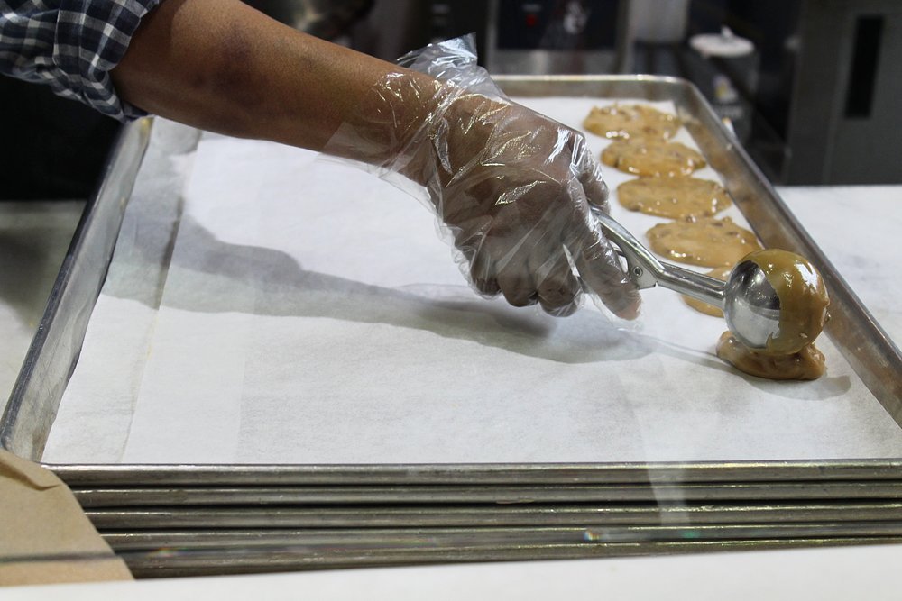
(1) If you measured from the camera, would the clear plastic glove or the surface at x=863, y=474 be closer?
[A] the surface at x=863, y=474
[B] the clear plastic glove
Solution: A
(2) What distance separates the surface at x=210, y=412 from the camera?
[A] 76.1 cm
[B] 25.1 cm
[C] 52.6 cm
[D] 36.3 cm
Solution: A
(3) the depth at the scoop handle?
[A] 21.3 cm
[B] 10.9 cm
[C] 41.6 cm
[D] 81.5 cm
Solution: D
(4) I'd like the distance from the camera to the surface at x=219, y=486.
[A] 15.2 cm
[B] 7.1 cm
[C] 68.4 cm
[D] 32.2 cm
Solution: C
(5) Looking at this photo, what's the depth of the surface at x=549, y=340?
[A] 83.6 cm
[B] 38.8 cm
Solution: A
(6) how far is the surface at x=210, y=412 from the clear plastic glove at x=494, y=184 in real life
[A] 11.3 cm
[B] 20.1 cm
[C] 6.3 cm
[D] 3.5 cm
Solution: B
